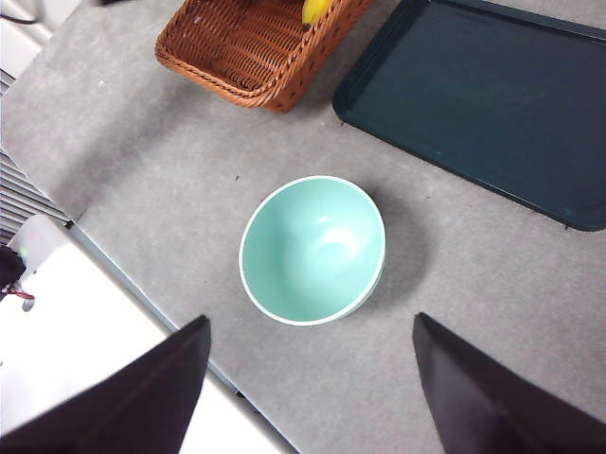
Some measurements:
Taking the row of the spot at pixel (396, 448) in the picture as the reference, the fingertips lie above it.
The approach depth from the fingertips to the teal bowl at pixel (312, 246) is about 24.3 cm.
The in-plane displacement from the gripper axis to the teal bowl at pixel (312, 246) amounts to 0.2 cm to the right and 8.2 cm down.
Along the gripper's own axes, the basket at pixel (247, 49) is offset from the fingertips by 7.2 cm to the left, 8.3 cm up and 43.0 cm forward.
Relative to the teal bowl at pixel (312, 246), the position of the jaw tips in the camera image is lower.
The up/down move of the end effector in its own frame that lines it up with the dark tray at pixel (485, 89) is 4.8 cm up.
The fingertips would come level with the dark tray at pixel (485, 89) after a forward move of 28.5 cm.
